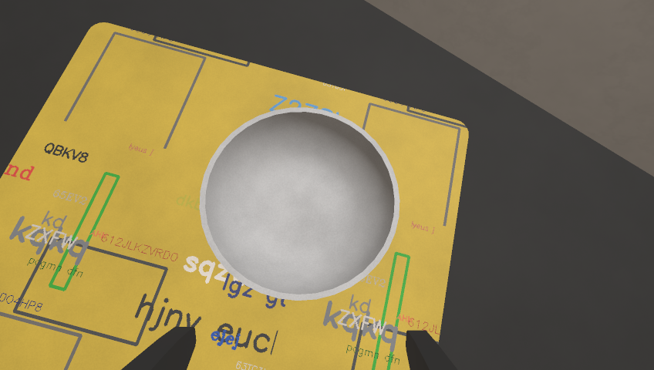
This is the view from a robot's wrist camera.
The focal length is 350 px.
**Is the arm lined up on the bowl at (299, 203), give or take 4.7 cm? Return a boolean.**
True

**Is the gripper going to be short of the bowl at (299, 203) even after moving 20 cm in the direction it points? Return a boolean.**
False

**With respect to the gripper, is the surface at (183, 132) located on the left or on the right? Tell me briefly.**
Pretty sure it's left.

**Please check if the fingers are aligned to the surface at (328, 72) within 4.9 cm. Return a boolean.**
False

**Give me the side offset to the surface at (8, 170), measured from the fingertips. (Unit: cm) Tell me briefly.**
I'd say 18.8 cm left.

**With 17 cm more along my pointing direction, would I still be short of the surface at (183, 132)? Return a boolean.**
False

